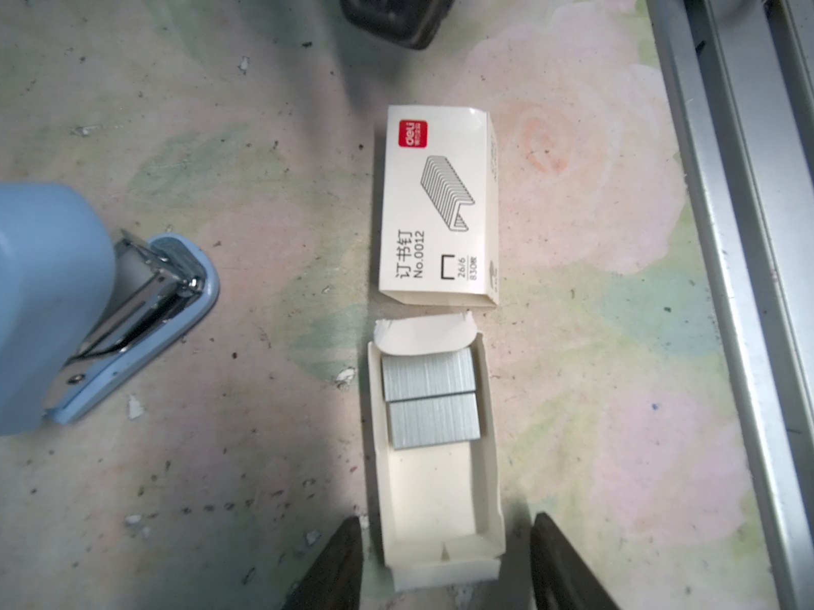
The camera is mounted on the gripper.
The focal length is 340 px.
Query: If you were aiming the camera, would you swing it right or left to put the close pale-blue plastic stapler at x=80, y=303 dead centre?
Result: Left
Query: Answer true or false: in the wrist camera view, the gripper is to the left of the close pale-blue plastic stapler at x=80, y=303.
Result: False
